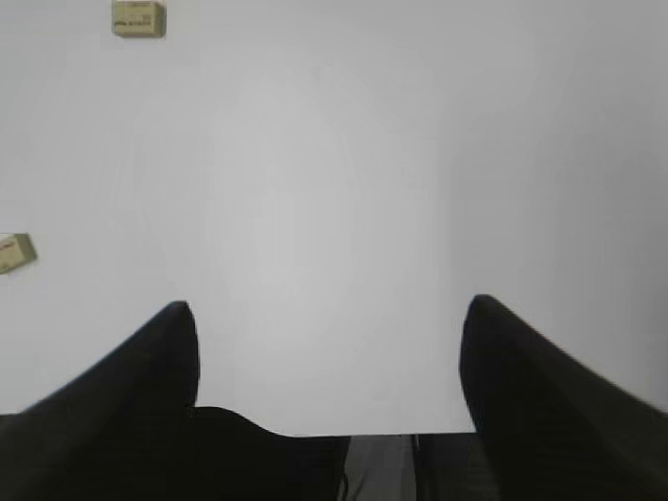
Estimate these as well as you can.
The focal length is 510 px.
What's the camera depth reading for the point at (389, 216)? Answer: 34.2 cm
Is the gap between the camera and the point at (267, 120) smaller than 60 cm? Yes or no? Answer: yes
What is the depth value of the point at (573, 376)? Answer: 8.5 cm
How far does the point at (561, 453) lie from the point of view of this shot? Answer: 7.6 cm
